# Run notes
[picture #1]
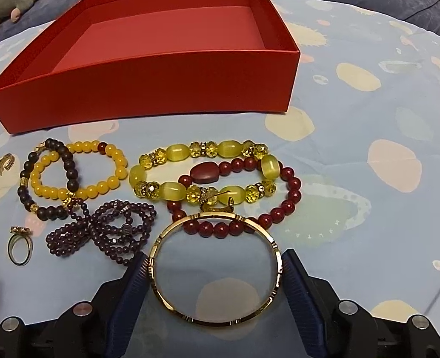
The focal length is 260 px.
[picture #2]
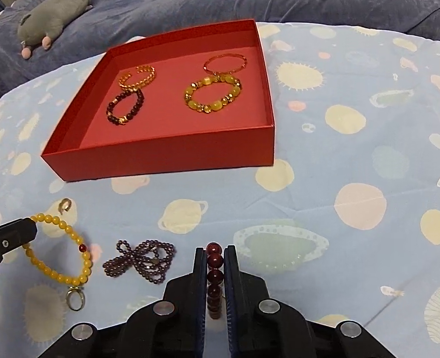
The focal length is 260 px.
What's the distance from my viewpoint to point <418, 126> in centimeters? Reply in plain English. The range from the camera to point <418, 126> is 23.5 centimetres.
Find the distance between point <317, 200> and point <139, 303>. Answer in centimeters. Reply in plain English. The Euclidean distance from point <317, 200> to point <139, 303> measures 16.8 centimetres.
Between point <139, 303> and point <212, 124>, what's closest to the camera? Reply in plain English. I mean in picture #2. Of point <139, 303> and point <212, 124>, nearest the camera position is point <139, 303>.
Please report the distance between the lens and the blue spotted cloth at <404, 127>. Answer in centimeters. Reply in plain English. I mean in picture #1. The blue spotted cloth at <404, 127> appears at a camera distance of 17.5 centimetres.
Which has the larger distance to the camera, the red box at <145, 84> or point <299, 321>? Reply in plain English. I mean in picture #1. Between the red box at <145, 84> and point <299, 321>, the object deeper in the scene is the red box at <145, 84>.
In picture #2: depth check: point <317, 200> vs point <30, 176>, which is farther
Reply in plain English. Of the two, point <317, 200> and point <30, 176>, the farther is point <30, 176>.
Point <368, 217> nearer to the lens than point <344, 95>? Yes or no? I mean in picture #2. yes
